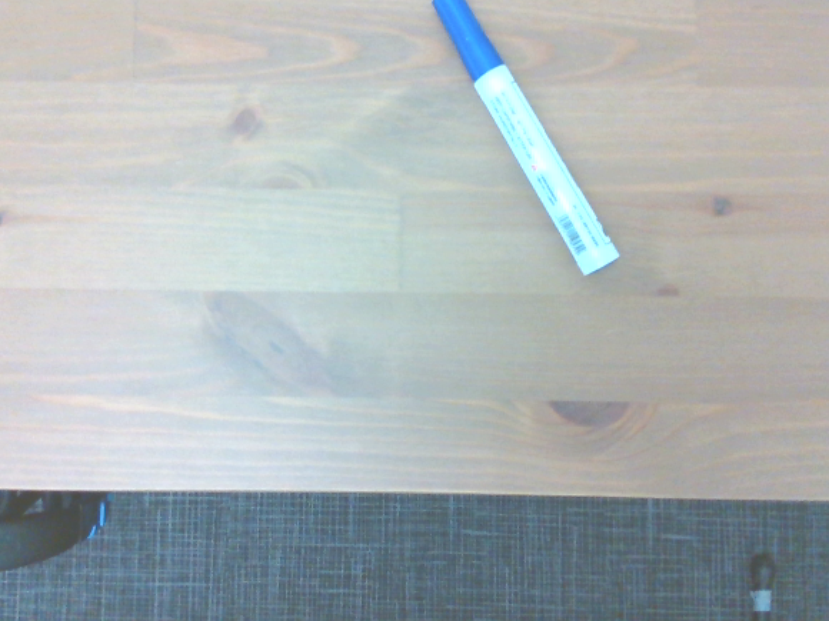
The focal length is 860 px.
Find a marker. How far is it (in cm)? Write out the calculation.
Location: (528, 132)
Edge pixels: (506, 139), (539, 120)
Span in the image = sqrt((539 - 506)^2 + (139 - 120)^2) = 38 px
Physical span ≈ 1.6 cm
Depth = focal length * physical span / span in the image = 860 * 1.6 / 38 = 36.2 cm
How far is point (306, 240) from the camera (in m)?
0.373
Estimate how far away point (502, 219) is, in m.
0.373
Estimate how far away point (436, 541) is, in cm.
101.9
